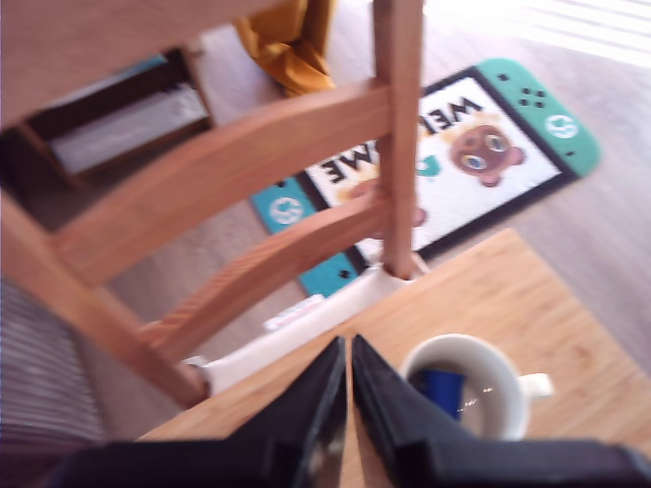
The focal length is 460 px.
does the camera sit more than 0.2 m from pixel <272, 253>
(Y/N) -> Y
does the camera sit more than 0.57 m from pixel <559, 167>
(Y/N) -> Y
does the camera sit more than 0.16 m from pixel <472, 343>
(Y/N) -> Y
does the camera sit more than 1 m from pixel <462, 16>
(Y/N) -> Y
